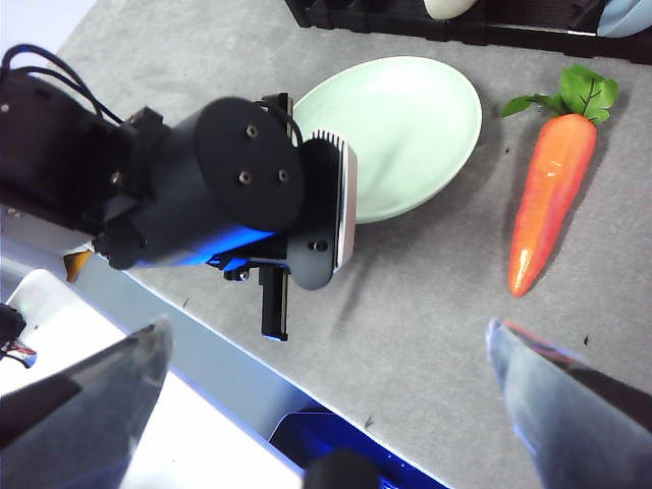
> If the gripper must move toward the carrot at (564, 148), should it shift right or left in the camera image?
Right
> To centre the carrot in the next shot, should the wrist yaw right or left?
Right
